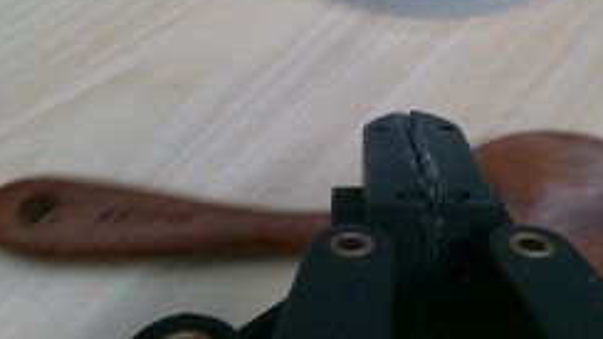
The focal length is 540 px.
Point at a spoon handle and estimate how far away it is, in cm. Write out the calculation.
Location: (53, 216)
Edge pixels: (154, 194), (154, 253)
Size in pixels = 253 - 194 = 59 px
Physical size ≈ 1.6 cm
Distance from the camera = focal length * physical size / size in pixels = 540 * 1.6 / 59 = 14.6 cm
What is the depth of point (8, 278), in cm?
14.6
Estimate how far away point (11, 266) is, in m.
0.148
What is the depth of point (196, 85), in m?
0.183
